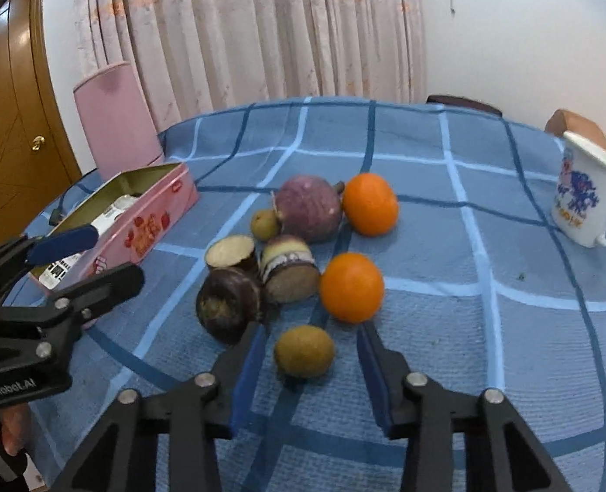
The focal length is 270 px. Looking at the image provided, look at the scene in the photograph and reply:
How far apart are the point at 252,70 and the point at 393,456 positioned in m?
1.389

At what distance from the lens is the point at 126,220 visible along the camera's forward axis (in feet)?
0.650

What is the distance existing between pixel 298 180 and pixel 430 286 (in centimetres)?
11.4

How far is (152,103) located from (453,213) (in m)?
1.133

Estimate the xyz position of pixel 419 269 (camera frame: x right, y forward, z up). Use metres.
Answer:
(0.078, 0.168, -0.015)

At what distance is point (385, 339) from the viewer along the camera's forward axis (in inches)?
5.26

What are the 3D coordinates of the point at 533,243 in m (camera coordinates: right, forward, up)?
(0.202, 0.170, 0.006)

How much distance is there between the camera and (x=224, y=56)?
956 millimetres

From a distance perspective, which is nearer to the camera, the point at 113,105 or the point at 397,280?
the point at 397,280

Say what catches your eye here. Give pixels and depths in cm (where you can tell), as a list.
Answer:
- pink kettle (116, 121): 33.7 cm
- dark fruit (227, 297): 13.3 cm
- white printed mug (587, 199)
- small brown-green fruit (304, 350): 11.4 cm
- purple round fruit (310, 208): 17.4 cm
- small greenish fruit (265, 224): 19.8 cm

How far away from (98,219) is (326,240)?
31.2 cm

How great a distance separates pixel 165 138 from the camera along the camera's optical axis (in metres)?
0.476

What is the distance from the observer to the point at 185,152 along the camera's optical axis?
0.446 meters

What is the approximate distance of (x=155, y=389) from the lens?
0.121 meters

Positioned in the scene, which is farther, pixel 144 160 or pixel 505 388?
pixel 144 160

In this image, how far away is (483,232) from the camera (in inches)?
7.16

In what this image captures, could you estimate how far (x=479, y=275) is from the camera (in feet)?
0.492

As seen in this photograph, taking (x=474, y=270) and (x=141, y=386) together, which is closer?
(x=141, y=386)
